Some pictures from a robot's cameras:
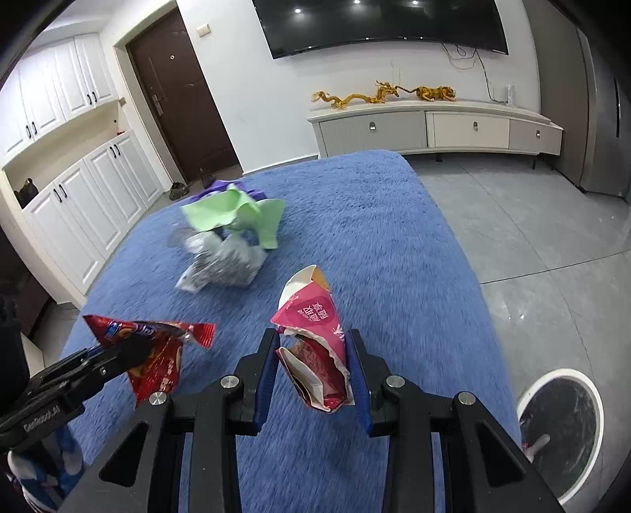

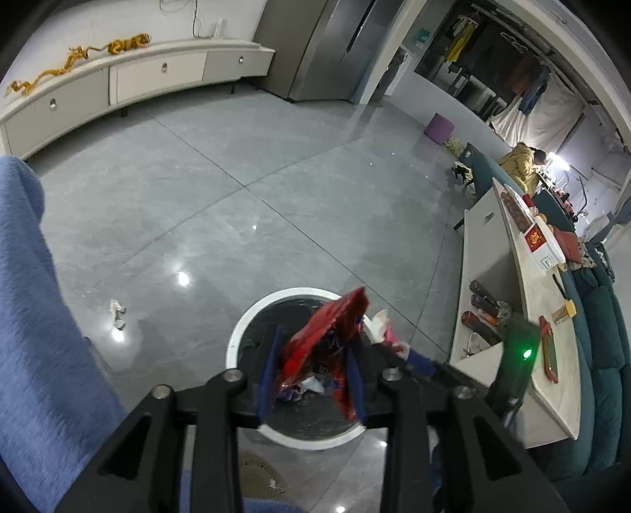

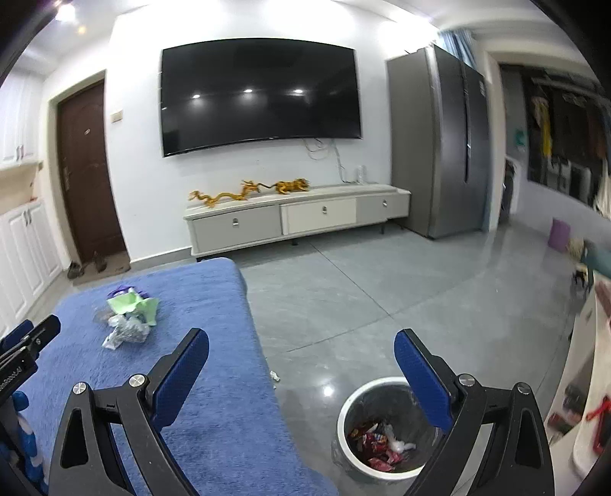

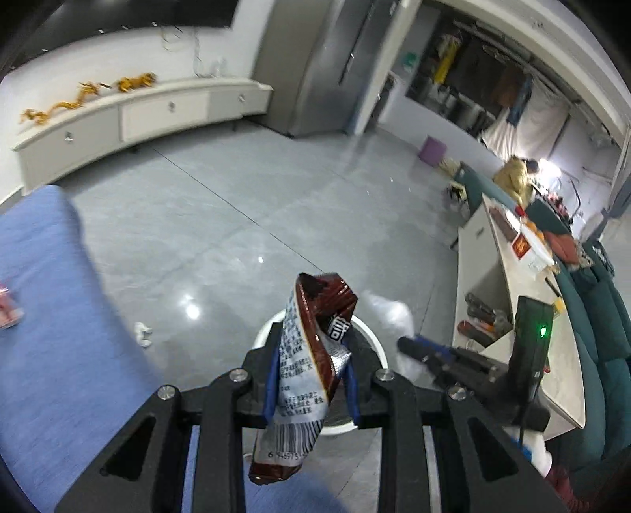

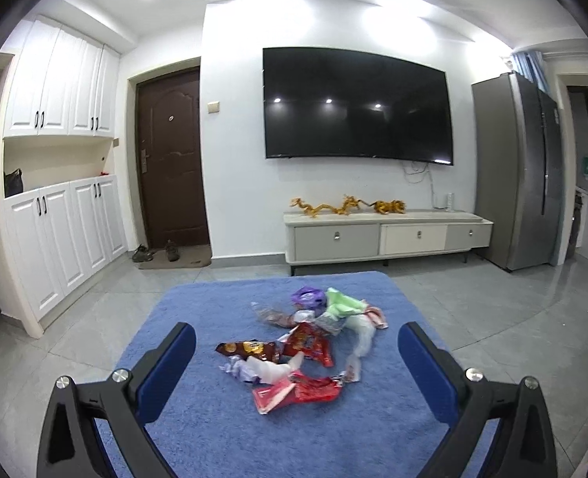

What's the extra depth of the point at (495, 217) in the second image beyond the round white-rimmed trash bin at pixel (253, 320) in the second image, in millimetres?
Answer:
Just about 493 millimetres.
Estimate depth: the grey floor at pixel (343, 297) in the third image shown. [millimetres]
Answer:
1211 millimetres.
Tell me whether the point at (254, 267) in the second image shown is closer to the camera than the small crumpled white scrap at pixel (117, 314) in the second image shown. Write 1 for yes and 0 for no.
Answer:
0
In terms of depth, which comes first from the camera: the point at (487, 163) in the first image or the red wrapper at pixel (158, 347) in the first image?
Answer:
The red wrapper at pixel (158, 347) in the first image sits closer.
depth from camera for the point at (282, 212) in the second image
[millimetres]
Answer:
Roughly 850 millimetres.
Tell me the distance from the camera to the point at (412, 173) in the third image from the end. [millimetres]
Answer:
That's 1808 millimetres.
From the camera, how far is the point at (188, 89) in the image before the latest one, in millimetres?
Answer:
I'd estimate 1006 millimetres.
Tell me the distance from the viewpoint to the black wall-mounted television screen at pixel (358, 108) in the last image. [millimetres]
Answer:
Close to 1541 millimetres.
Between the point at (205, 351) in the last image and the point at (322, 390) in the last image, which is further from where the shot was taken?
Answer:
the point at (205, 351) in the last image
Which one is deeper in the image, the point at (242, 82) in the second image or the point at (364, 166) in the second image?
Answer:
The point at (242, 82) in the second image.
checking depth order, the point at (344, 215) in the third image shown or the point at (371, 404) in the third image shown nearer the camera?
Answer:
The point at (371, 404) in the third image shown is closer.
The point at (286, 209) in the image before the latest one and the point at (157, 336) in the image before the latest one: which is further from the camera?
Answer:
It would be the point at (286, 209) in the image before the latest one.
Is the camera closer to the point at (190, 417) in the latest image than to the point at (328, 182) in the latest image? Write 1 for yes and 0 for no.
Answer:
1
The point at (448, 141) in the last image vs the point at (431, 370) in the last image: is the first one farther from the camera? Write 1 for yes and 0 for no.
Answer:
1
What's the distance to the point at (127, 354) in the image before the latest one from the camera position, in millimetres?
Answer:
It's roughly 487 millimetres from the lens.
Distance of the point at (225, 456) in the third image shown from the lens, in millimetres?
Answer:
Maybe 174 millimetres.
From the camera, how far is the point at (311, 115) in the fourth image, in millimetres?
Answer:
Close to 1714 millimetres.
